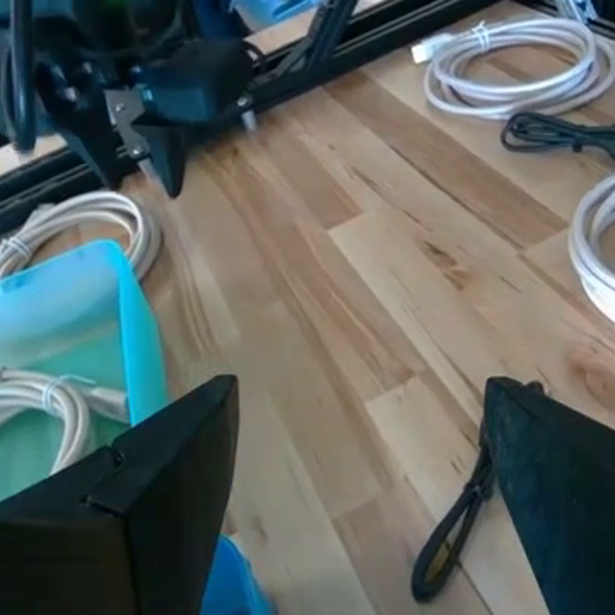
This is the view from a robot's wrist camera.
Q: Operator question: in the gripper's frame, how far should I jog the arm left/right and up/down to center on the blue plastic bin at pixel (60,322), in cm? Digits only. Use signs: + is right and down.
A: (-19.7, 8.3)
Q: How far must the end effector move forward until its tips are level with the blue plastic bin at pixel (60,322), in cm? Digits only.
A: 26.4
